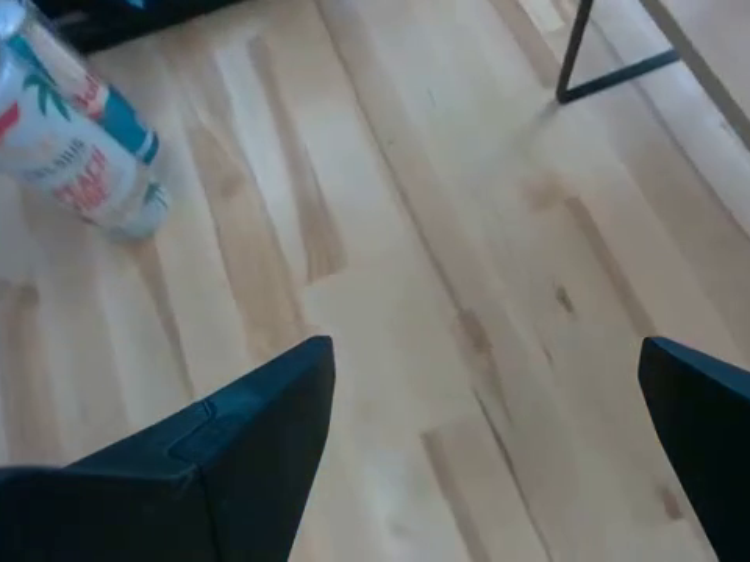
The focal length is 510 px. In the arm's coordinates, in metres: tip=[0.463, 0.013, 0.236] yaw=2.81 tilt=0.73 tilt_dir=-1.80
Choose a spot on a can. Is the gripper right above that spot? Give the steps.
Can: at (28, 135)
Spot straight below the gripper: (501, 440)
Gap right in the picture: about -0.248 m
Gap up in the picture: about 0.148 m
Picture right, in the arm's axes = (cos(yaw), sin(yaw)) = (cos(2.81), sin(2.81)) = (-0.946, 0.326)
Picture up, in the arm's axes = (-sin(yaw), cos(yaw)) = (-0.326, -0.946)
Move = gap right * picture right + gap up * picture up = -0.248 * (-0.946, 0.326) + 0.148 * (-0.326, -0.946) = (0.186, -0.221) m
Target = tip + move = (0.463, 0.013) + (0.186, -0.221) = (0.649, -0.208) m
Length of the move = sqrt(0.186^2 + (-0.221)^2) = 0.289 m
Lined up (within 0.02 m)? 0.289 >= 0.02, so no
